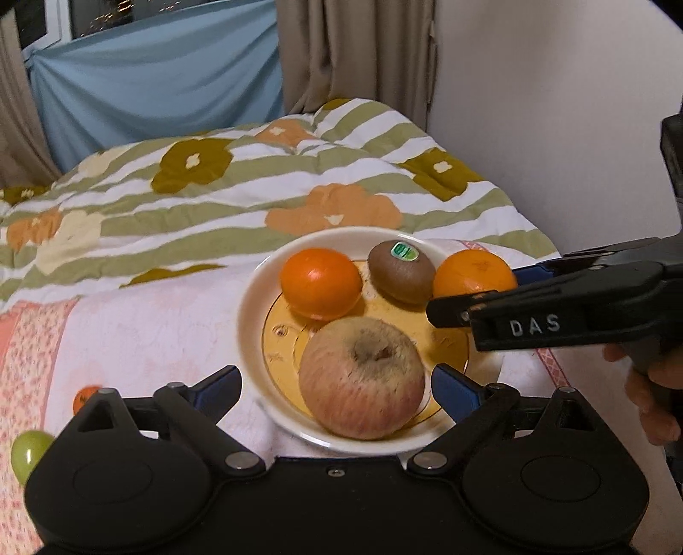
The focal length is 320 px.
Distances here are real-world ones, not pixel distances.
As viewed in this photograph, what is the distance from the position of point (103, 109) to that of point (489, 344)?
5.234 feet

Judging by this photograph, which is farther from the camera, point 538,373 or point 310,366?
point 538,373

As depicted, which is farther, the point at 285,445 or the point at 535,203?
the point at 535,203

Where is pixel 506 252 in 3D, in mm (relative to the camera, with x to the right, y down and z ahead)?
(192, -51, 321)

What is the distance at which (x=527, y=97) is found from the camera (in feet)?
2.27

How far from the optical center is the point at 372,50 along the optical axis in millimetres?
927

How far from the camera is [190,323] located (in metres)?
0.26

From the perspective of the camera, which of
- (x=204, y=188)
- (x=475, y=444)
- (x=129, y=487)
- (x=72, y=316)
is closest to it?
(x=129, y=487)

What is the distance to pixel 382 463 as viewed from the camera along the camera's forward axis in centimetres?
6.2

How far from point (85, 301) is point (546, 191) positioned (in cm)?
108.8

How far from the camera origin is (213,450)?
0.07 meters

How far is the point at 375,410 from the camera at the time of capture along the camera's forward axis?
15.1 centimetres

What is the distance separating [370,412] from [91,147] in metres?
1.62

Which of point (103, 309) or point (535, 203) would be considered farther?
point (535, 203)

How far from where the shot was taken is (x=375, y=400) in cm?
15.0

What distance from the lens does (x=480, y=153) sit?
1001 millimetres

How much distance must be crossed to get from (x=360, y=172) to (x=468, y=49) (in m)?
0.73

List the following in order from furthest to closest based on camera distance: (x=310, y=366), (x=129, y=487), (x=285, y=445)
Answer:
(x=285, y=445) → (x=310, y=366) → (x=129, y=487)

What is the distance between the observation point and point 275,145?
802 mm

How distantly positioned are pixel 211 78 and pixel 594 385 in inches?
59.59

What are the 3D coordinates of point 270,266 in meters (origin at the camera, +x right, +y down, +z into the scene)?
(-0.054, -0.026, 0.261)

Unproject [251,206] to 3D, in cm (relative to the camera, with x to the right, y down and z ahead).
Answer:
(-19.2, -20.6, 68.5)

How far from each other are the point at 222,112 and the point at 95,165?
598 mm
